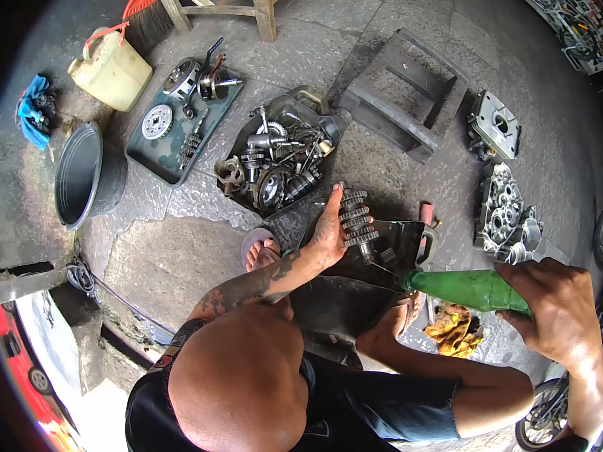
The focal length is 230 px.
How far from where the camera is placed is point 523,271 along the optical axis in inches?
5.54

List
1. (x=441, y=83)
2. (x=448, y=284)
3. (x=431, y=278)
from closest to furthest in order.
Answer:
(x=448, y=284) < (x=431, y=278) < (x=441, y=83)

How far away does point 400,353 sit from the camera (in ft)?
1.393

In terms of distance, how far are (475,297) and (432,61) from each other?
0.781 meters

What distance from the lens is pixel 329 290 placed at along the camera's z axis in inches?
22.70

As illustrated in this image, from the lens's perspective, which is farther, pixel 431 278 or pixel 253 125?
pixel 253 125

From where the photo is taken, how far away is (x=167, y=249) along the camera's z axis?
58.2 cm

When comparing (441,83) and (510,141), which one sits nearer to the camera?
(510,141)

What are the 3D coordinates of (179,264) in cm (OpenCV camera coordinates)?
(-34.7, 10.5, 58.6)

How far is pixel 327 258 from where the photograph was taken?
37.9cm

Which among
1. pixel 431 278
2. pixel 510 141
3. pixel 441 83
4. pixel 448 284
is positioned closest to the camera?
pixel 448 284

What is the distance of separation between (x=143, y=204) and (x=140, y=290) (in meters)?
0.267

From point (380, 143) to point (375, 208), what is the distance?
0.179 meters

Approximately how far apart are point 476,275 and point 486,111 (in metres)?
0.563

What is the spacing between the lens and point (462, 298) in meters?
0.202

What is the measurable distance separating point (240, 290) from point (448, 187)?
0.601 metres

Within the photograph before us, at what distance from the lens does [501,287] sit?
0.529 ft

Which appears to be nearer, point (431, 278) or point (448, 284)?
point (448, 284)

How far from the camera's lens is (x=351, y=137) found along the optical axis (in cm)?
56.6

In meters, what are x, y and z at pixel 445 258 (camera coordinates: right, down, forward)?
(0.407, 0.096, 0.567)

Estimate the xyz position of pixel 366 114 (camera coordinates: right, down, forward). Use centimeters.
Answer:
(15.7, -28.2, 52.2)

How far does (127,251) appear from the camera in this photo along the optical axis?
0.580 meters

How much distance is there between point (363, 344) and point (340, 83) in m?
0.707
